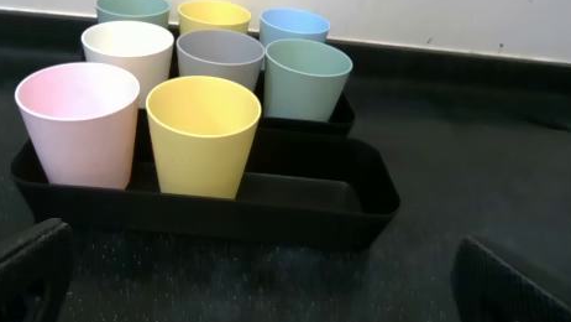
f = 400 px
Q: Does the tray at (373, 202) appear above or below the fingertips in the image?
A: above
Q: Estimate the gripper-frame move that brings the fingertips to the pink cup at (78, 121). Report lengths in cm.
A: left 10.3 centimeters, down 2.4 centimeters, forward 13.0 centimeters
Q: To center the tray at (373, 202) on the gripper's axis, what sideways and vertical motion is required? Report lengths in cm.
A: right 8.8 centimeters, down 11.1 centimeters
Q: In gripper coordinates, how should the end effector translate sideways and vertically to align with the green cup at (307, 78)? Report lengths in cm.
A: right 3.6 centimeters, down 3.2 centimeters
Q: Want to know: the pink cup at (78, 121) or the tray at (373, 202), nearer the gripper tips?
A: the pink cup
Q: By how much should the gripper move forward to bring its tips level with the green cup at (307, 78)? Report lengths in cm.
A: about 23.3 centimeters
